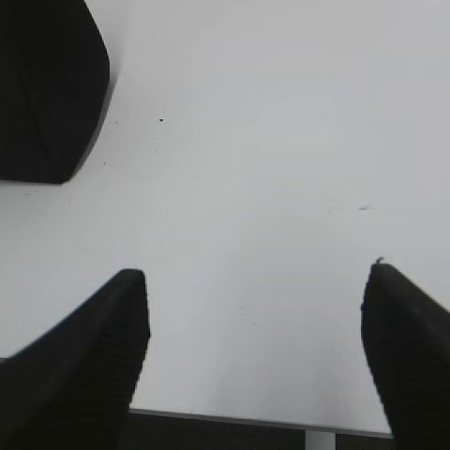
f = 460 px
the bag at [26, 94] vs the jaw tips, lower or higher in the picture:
higher
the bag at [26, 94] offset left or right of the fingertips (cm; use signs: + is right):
-17.3
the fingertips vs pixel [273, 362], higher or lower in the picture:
higher
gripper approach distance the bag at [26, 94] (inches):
10.6
